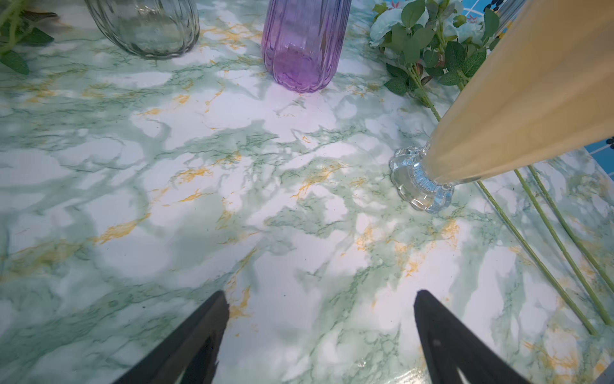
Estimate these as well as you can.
direct distance the surface at column 240, row 48–the surface at column 511, row 236 - 18.0 inches.
sensor-to-surface at column 274, row 198 distance - 8.8 inches.
front-most of the surface at column 142, row 152, the surface at column 240, row 48 - The surface at column 142, row 152.
the surface at column 265, row 86 / the surface at column 99, row 196 distance - 8.1 inches.
